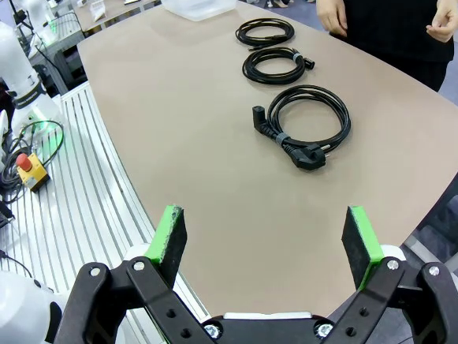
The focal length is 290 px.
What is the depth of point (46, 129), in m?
0.793
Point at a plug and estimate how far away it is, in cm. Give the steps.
Location: (309, 158)
Edge pixels: (291, 158), (324, 156)
Apparent span = sqrt((324 - 291)**2 + (158 - 156)**2) = 33 px
Actual span ~ 4.9 cm
Distance from the camera = focal length * actual span / apparent span = 290 * 4.9 / 33 = 43.1 cm
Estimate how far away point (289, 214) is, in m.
0.377
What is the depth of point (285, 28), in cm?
73.1
